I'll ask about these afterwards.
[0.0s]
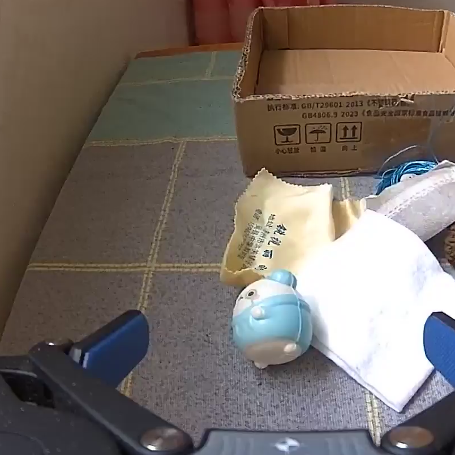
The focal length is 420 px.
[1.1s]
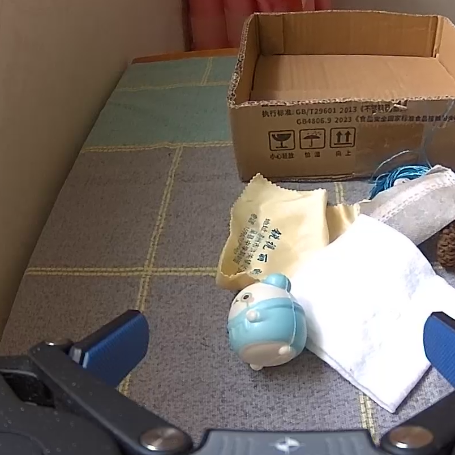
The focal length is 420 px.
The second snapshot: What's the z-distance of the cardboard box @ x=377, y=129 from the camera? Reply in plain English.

About 32 cm from the camera.

